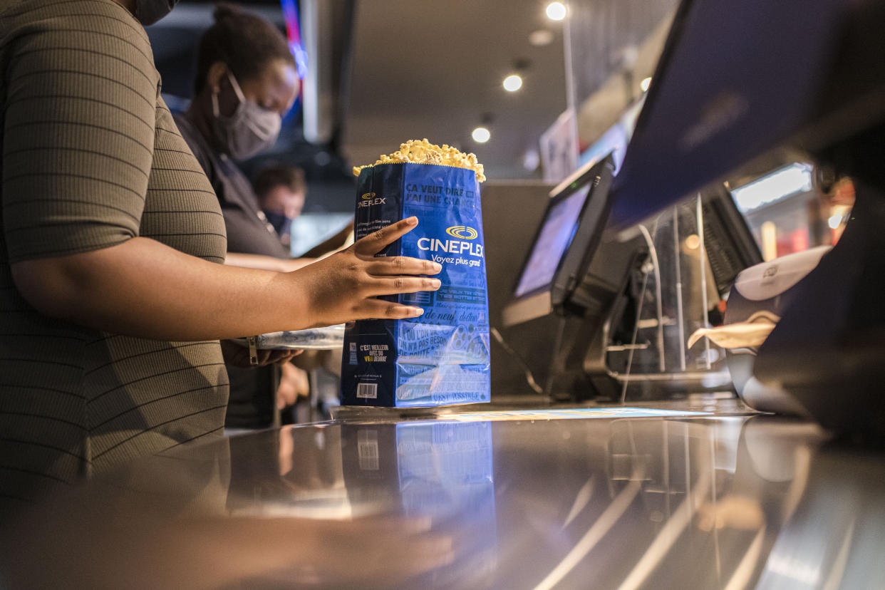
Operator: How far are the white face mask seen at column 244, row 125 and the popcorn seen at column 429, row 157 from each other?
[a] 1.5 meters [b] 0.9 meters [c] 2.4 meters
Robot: b
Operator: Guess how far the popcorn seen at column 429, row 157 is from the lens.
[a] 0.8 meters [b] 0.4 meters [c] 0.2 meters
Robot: a
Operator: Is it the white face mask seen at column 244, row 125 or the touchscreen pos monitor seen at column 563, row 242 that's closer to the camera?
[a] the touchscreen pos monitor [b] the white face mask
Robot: a
